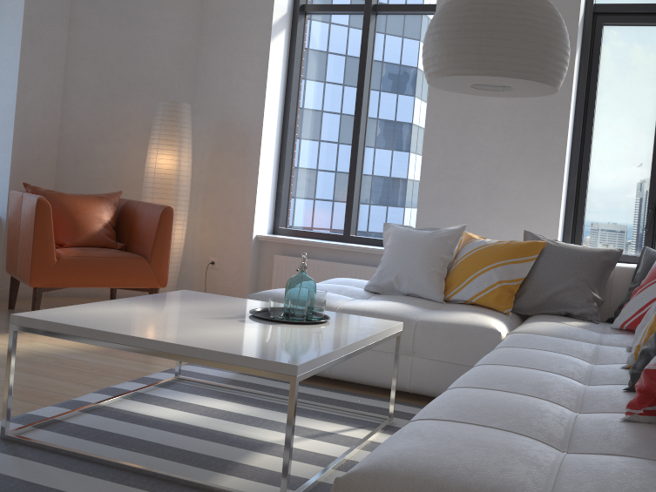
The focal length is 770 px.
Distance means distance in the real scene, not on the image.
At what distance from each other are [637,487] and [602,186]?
4.31 meters

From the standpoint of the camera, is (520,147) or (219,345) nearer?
(219,345)

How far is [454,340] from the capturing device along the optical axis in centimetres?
361

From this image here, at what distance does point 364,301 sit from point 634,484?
8.18ft

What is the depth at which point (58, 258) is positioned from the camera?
469 centimetres

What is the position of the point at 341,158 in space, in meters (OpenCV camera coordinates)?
(0.11, -0.72, 6.26)

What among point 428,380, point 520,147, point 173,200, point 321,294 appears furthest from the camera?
point 173,200

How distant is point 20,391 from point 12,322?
0.79 metres

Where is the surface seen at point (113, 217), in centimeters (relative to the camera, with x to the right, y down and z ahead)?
(-146, -20, 529)

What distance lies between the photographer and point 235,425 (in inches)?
122

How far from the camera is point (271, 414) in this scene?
3304 mm

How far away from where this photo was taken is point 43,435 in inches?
110

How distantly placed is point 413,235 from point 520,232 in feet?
3.87

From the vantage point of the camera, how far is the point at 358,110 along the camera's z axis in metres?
6.06

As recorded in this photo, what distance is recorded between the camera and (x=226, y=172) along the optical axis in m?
6.13

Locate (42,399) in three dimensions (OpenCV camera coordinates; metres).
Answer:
(-1.19, 0.64, 3.28)

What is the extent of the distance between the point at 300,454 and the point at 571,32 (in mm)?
3609

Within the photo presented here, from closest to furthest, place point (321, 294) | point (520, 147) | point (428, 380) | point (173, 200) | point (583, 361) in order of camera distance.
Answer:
point (583, 361)
point (321, 294)
point (428, 380)
point (520, 147)
point (173, 200)

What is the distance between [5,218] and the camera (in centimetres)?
550

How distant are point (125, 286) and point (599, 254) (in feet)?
9.42

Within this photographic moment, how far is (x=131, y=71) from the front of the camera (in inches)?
237

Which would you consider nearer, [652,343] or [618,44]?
[652,343]
